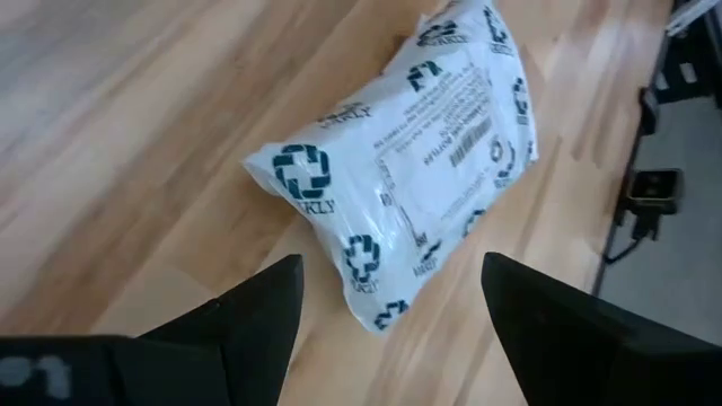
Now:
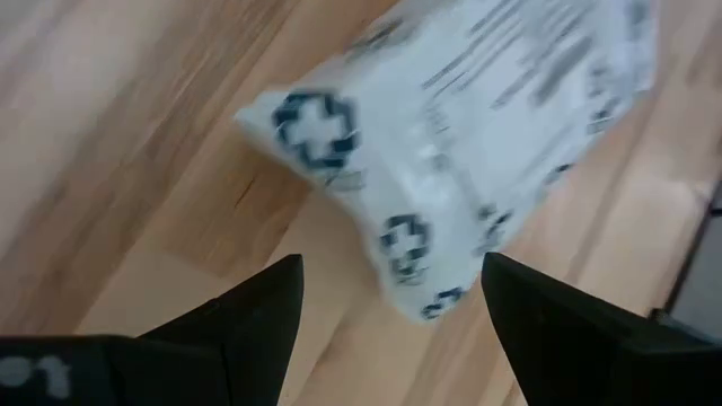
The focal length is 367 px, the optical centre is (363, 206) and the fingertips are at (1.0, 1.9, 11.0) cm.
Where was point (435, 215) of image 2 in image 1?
[383, 238]
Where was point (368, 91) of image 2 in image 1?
[338, 147]
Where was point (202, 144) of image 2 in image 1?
[209, 183]
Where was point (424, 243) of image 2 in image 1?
[376, 259]
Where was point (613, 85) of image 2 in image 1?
[510, 153]
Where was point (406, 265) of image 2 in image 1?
[363, 275]
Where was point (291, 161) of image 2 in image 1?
[284, 192]
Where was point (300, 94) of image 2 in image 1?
[293, 146]
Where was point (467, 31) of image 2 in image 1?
[404, 111]
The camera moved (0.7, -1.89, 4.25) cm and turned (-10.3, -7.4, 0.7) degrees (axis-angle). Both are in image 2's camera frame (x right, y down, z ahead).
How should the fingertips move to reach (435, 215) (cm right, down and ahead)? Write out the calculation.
Same point in image 1: (383, 238)
Lens distortion: small
Without the rotation = (383, 238) rotated by (10.3, 7.4, -0.7) degrees = (431, 171)
Disparity in y = 171 - 215 = -44 px
Pixels from centre = 171 - 206 = -35 px
Depth = (focal length * move down - pixels from centre * move ahead) / disparity = (367 * (-1.89) - (-35) * 4.25) / (-44) = (-693.63 - (-148.75)) / (-44) = -544.88 / (-44) = 12.4 cm
Right of the camera = (x - centre x) * depth / focal length = (435 - 363) * 12.4 / 367 = 2.4 cm
Down from the camera = (y - centre y) * depth / focal length = (215 - 206) * 12.4 / 367 = 0.3 cm
Offset = (right, down, depth) - fingertips = (2.4, 0.3, 12.4) - (1.0, 1.9, 11.0) = (1.4, -1.6, 1.4) cm
Would closing now pinch that exact spot? no
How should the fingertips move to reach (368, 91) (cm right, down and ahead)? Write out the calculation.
Same point in image 1: (338, 147)
Lens distortion: small
Without the rotation = (338, 147) rotated by (10.3, 7.4, -0.7) degrees = (384, 77)
Disparity in x = 384 - 368 = 16 px
Pixels from centre = 384 - 363 = 21 px
Depth = (focal length * move right - pixels from centre * move ahead) / disparity = (367 * 0.7 - 21 * 4.25) / 16 = (256.9 - 89.25) / 16 = 167.65 / 16 = 10.5 cm
Right of the camera = (x - centre x) * depth / focal length = (368 - 363) * 10.5 / 367 = 0.1 cm
Down from the camera = (y - centre y) * depth / focal length = (91 - 206) * 10.5 / 367 = -3.3 cm
Offset = (right, down, depth) - fingertips = (0.1, -3.3, 10.5) - (1.0, 1.9, 11.0) = (-0.9, -5.2, -0.5) cm
Would closing now pinch that exact spot? no
